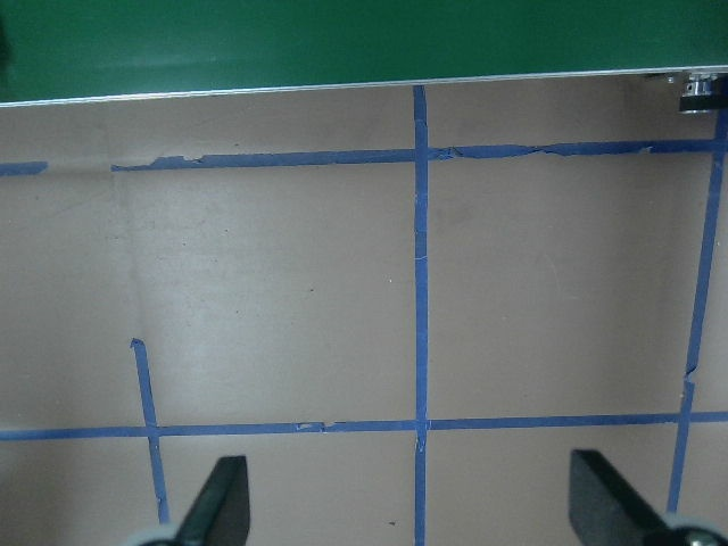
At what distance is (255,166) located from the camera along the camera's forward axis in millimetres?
424

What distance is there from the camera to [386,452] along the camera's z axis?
19.15 inches

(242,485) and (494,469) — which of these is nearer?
(242,485)

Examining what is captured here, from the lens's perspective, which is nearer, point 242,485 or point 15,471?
point 242,485

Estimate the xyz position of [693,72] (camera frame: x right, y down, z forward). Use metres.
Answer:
(0.209, -0.129, 0.336)

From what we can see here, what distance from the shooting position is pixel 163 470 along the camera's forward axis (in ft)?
1.62

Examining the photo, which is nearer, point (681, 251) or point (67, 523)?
point (681, 251)

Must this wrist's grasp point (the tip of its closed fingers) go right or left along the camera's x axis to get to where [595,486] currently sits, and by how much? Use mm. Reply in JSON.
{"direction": "right", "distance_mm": 44}

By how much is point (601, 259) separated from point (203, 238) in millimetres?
332

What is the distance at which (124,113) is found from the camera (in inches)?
16.31

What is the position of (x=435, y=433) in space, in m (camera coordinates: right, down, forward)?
(0.062, 0.146, 0.481)

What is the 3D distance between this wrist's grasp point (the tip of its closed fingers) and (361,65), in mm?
261

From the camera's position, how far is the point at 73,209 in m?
0.43

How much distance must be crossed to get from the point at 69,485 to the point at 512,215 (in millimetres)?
474

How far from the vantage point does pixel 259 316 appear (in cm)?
45.5

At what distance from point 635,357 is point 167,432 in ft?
1.39

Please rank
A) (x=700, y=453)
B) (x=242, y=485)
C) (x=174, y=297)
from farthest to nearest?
1. (x=700, y=453)
2. (x=174, y=297)
3. (x=242, y=485)

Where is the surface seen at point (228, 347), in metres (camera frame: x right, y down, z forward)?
(-0.121, 0.065, 0.462)

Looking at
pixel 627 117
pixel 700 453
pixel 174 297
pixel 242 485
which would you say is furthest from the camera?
pixel 700 453

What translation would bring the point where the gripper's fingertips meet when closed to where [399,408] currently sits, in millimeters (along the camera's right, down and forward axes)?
(18, 65, 316)

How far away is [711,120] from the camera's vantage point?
1.357ft

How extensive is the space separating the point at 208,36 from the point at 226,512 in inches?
11.91

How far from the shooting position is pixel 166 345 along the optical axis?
0.46 meters

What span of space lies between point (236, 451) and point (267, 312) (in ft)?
0.46

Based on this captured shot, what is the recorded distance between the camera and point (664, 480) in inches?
19.36

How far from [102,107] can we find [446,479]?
0.43m

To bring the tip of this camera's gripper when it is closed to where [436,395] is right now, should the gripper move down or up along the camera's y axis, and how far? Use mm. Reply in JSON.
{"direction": "down", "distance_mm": 52}
